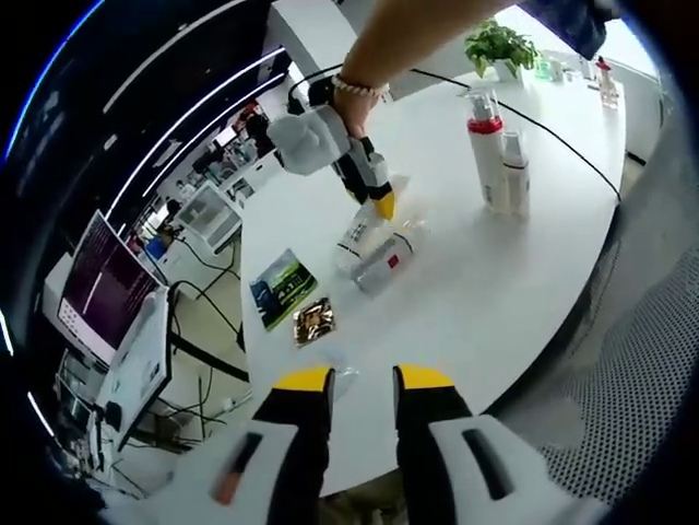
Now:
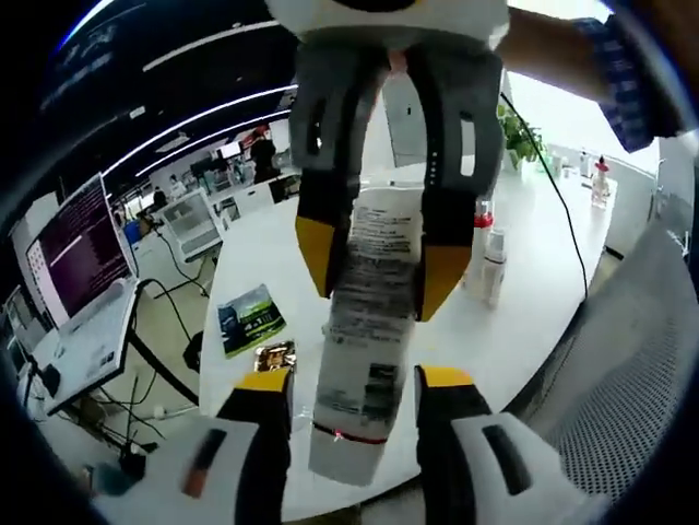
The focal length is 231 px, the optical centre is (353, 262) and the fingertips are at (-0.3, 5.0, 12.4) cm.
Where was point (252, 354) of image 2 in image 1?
[291, 321]
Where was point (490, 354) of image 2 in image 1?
[531, 275]
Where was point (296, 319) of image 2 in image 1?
[326, 273]
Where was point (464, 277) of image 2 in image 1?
[486, 190]
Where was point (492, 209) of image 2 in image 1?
[498, 112]
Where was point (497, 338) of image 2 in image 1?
[535, 255]
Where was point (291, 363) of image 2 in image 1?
[328, 320]
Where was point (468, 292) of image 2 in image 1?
[493, 206]
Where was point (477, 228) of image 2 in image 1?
[487, 134]
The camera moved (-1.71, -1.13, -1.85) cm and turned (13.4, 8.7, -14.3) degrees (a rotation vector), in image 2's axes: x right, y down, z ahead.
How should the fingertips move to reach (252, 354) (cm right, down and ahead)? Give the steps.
Same point in image 1: (291, 321)
Lens distortion: too large to triangulate
Estimated depth ≈ 30.8 cm
Right of the camera ≈ -15.3 cm
Down from the camera ≈ 14.0 cm
Offset = (right, down, depth) - fingertips = (-15.3, 14.0, 30.8) - (-0.3, 5.0, 12.4) = (-15.0, 9.0, 18.4) cm
Would closing now pinch that exact spot? no
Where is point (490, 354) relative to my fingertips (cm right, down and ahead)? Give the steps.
Same point in image 1: (531, 275)
Lens distortion: too large to triangulate
Estimated depth ≈ 23.1 cm
Right of the camera ≈ 16.9 cm
Down from the camera ≈ 11.3 cm
Offset = (right, down, depth) - fingertips = (16.9, 11.3, 23.1) - (-0.3, 5.0, 12.4) = (17.2, 6.3, 10.7) cm
Would closing now pinch that exact spot? no
